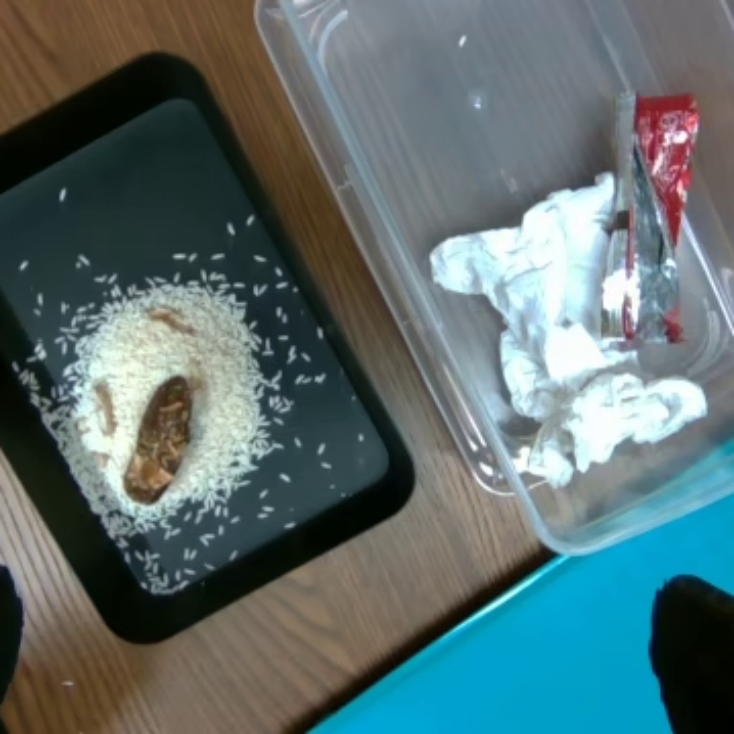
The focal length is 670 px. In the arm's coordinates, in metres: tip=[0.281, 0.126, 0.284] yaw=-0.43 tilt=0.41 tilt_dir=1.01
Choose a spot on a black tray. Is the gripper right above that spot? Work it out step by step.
Black tray: pixel (129, 148)
Where the gripper would land: (309, 401)
Gap right in the image ≈ -0.101 m
Gap up in the image ≈ 0.141 m
Image right, in the arm's axes = (cos(yaw), sin(yaw)) = (cos(-0.43), sin(-0.43)) = (0.909, -0.417)
Image up, in the arm's axes = (-sin(yaw), cos(yaw)) = (0.417, 0.909)
Move = gap right · image right + gap up · image up = -0.101 · (0.909, -0.417) + 0.141 · (0.417, 0.909) = (-0.033, 0.170) m
Goal = tip + move = (0.281, 0.126) + (-0.033, 0.170) = (0.248, 0.296) m
Distance to move = √((-0.033)² + 0.170²) = 0.173 m
Lined up (within 0.02 m)? 0.173 ≥ 0.02, so no
